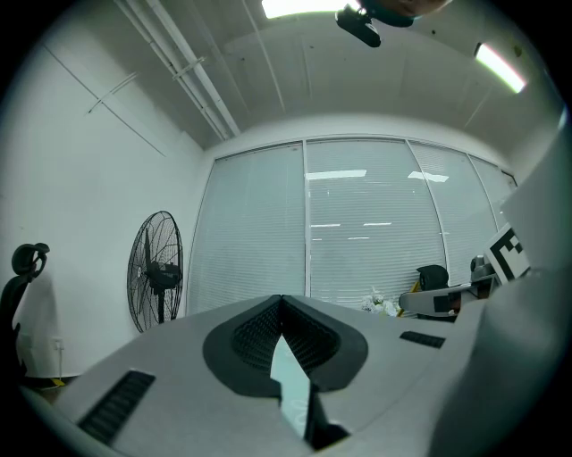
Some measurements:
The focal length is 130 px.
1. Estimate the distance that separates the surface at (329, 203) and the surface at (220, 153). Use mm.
1468 mm
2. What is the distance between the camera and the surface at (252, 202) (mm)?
Roughly 1158 mm.
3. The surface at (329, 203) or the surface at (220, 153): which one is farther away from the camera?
The more distant is the surface at (220, 153).
